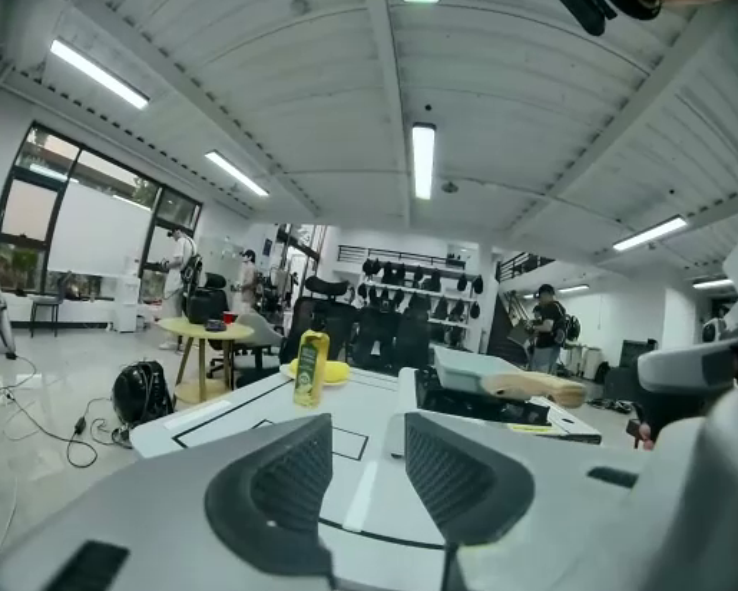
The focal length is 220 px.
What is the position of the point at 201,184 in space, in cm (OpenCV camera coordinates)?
(-300.0, -205.9, 312.0)

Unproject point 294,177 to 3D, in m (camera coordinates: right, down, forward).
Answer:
(-1.158, -1.873, 3.105)

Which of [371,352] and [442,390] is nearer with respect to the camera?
[442,390]

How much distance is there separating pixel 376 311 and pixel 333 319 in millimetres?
935

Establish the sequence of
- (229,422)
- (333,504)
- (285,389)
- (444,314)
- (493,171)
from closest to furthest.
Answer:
(333,504) → (229,422) → (285,389) → (493,171) → (444,314)

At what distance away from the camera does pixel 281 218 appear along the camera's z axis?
416.2 centimetres

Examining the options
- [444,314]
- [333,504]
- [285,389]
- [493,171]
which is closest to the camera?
[333,504]

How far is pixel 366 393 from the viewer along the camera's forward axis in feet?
1.627

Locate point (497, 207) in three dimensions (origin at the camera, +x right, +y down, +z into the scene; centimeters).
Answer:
(195.6, -136.7, 293.1)

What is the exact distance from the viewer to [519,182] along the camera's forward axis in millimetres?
2242

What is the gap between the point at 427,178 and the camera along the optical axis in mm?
2178

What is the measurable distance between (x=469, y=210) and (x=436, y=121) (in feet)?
6.007

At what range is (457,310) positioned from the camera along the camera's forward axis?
3131 mm

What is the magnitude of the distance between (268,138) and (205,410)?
3059 mm

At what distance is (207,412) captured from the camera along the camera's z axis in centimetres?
25.8

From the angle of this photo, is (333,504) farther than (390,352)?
No

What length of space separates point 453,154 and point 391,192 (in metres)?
1.213

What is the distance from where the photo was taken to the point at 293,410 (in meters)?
0.340

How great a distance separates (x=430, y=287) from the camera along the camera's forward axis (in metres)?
3.180

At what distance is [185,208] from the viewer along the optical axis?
3115 mm

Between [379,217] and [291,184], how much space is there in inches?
65.89

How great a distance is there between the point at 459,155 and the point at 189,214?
4436mm

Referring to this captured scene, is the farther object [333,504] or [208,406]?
[208,406]
